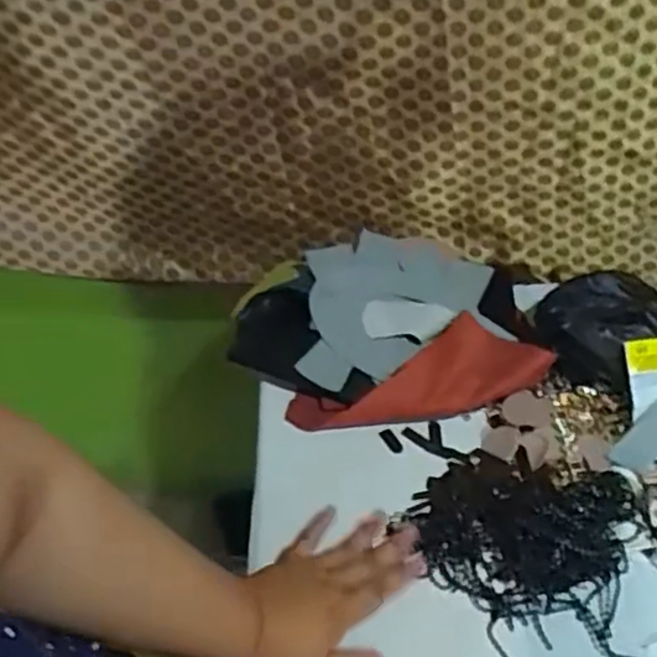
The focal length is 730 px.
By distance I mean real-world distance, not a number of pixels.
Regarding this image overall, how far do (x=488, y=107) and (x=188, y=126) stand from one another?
0.321 meters

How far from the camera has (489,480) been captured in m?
0.674

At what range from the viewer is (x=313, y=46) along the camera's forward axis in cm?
70.1

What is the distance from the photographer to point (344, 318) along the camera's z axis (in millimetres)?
776

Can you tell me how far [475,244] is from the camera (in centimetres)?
90.5

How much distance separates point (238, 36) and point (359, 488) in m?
0.448

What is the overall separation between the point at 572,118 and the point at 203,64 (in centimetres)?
38.5

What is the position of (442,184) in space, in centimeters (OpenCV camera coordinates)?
(13.2, -16.7, 83.2)

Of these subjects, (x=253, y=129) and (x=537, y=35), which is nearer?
(x=537, y=35)

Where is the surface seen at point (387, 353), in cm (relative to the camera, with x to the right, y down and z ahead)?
(6.2, 2.5, 75.9)

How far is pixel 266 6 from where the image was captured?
0.667m

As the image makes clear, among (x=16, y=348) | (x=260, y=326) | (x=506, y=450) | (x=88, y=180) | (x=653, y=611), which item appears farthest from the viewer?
(x=16, y=348)

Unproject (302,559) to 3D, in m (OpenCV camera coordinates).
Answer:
(-0.021, 0.191, 0.619)

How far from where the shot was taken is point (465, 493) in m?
0.671

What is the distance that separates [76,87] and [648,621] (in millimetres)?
726

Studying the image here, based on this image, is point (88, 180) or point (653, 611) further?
point (88, 180)

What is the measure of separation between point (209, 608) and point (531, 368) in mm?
369

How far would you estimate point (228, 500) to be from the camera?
161.5cm

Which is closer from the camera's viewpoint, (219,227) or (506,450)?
(506,450)

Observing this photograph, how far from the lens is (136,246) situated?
0.947 meters

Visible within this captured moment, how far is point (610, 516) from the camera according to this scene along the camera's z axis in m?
0.648

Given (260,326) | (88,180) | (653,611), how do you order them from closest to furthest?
(653,611)
(260,326)
(88,180)

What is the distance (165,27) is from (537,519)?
1.844 feet
